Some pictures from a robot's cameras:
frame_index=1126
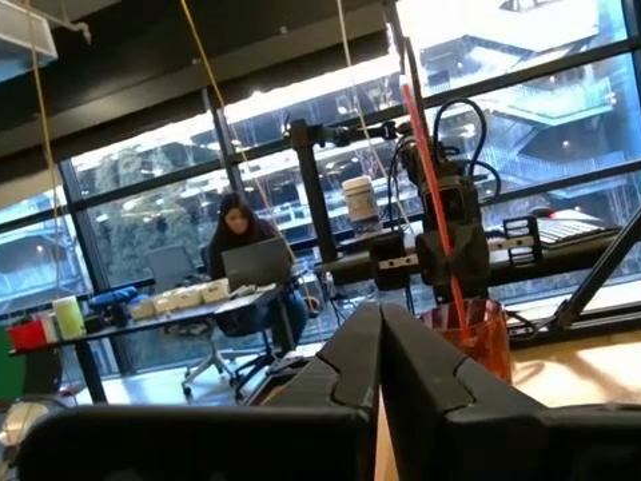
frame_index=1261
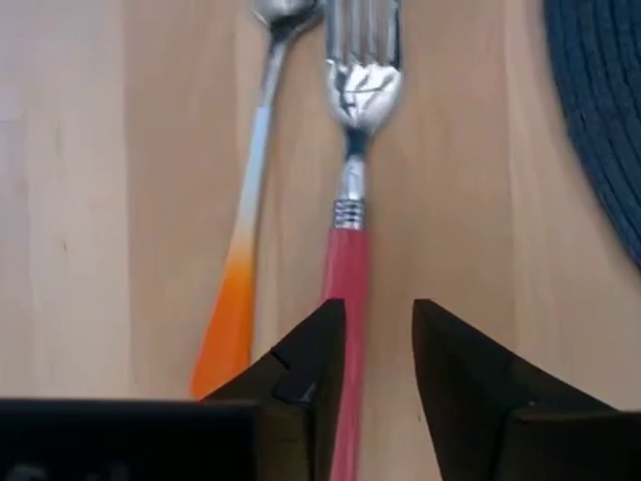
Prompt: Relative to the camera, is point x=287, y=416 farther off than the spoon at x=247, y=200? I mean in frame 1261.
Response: No.

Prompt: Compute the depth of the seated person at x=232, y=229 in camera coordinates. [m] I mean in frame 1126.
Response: 2.66 m, roughly.

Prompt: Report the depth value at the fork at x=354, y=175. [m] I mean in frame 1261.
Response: Looks like 0.15 m.

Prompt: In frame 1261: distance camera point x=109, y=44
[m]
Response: Maybe 0.18 m.

